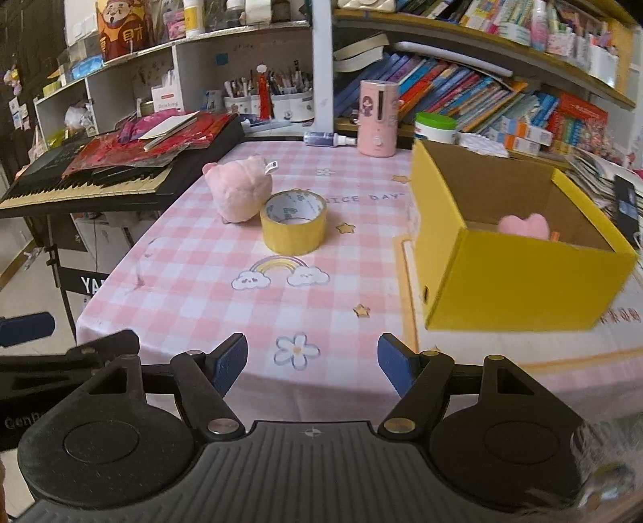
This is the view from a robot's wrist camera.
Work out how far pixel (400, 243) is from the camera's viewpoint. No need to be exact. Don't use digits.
fifteen inches
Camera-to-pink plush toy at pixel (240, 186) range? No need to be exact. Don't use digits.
thirteen inches
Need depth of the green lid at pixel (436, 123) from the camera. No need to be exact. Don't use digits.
twenty-one inches
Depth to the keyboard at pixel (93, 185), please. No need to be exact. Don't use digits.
twenty-two inches
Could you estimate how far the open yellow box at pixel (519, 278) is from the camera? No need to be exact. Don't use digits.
eight inches
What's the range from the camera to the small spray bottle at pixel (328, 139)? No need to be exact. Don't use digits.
twenty-five inches
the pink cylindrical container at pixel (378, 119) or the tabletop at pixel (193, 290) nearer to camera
the tabletop
